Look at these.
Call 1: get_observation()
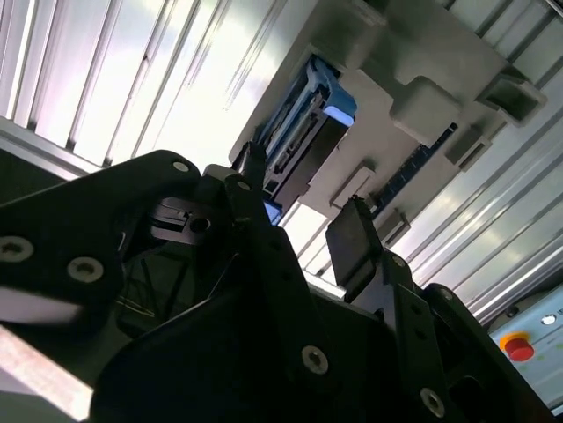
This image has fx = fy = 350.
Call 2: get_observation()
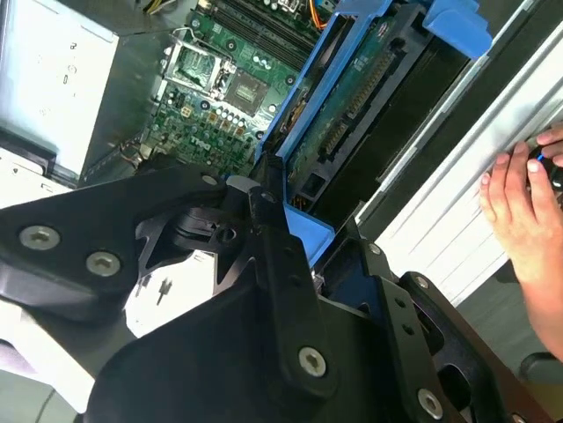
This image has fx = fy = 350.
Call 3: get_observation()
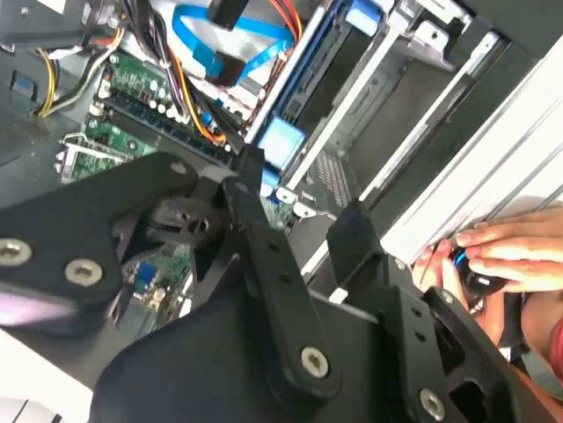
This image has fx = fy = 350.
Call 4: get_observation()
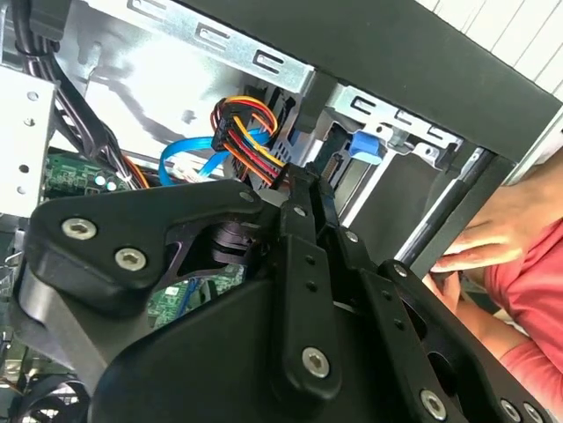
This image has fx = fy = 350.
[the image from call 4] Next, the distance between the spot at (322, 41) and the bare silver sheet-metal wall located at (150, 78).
Roughly 195 millimeters.
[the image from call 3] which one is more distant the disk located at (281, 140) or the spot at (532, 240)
The spot at (532, 240) is further away.
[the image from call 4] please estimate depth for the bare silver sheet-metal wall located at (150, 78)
Its depth is about 278 millimeters.
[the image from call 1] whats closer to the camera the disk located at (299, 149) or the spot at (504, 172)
Looks like the disk located at (299, 149).
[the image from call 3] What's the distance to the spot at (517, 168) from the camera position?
Maybe 375 millimeters.
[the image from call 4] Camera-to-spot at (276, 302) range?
Estimated at 77 millimeters.
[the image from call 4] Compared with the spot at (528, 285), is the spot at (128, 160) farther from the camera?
nope
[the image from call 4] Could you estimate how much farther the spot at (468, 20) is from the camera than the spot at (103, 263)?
Something like 255 millimeters.
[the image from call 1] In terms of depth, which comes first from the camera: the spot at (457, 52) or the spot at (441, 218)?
Should be the spot at (457, 52).
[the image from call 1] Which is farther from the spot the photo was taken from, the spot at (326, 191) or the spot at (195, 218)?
The farther one is the spot at (326, 191).
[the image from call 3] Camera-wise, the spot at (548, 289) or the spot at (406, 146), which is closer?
That would be the spot at (406, 146).
